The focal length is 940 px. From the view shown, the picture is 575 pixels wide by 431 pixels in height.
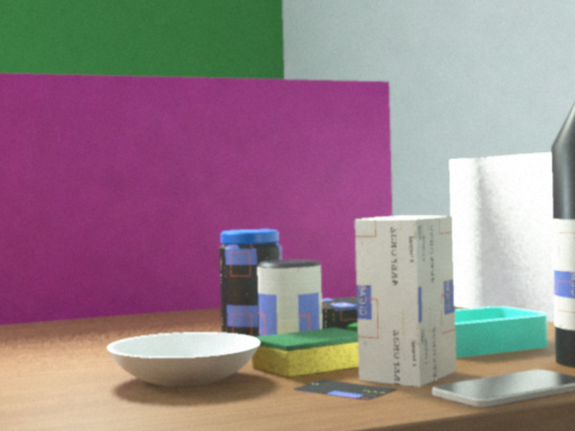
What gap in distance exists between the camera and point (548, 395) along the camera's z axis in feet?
2.850

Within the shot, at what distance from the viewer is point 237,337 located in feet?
3.374

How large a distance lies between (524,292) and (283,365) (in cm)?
76.1

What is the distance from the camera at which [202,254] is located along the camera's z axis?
156.4 cm

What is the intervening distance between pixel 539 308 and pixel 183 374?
85.5cm

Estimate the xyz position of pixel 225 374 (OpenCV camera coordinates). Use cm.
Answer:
(-6.2, 15.8, 93.7)

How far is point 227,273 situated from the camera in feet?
3.828

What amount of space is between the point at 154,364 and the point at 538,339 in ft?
1.568

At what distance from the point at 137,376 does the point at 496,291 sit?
3.003 feet

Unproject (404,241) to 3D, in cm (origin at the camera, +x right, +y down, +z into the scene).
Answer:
(11.4, 2.5, 92.2)

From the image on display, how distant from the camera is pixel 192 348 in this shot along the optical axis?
1.042 meters

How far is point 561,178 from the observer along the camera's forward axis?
3.301ft

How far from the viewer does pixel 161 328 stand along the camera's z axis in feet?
4.418

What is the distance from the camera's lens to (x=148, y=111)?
1.520 meters

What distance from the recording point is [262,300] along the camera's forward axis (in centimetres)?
110.0

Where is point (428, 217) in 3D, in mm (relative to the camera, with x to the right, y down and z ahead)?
(140, 2, 948)
